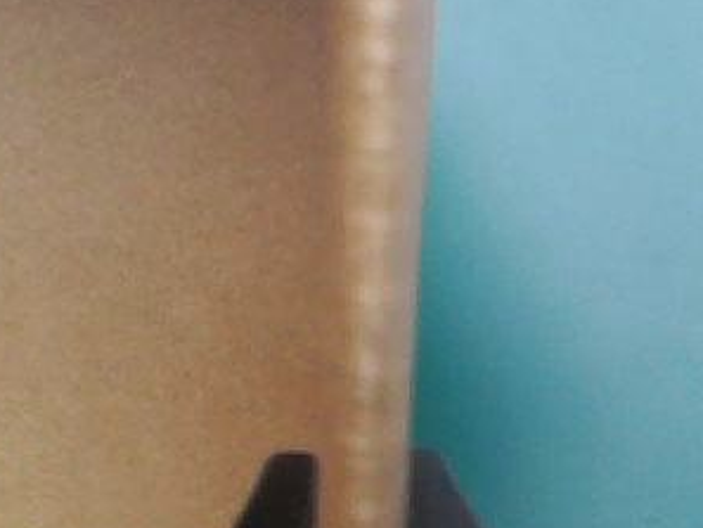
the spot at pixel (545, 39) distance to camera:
26.9 cm
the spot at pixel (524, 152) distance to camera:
26.9 cm
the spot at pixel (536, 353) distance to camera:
26.9 cm
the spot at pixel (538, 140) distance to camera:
26.9 cm
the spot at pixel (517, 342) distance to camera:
26.9 cm
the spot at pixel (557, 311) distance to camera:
26.8 cm
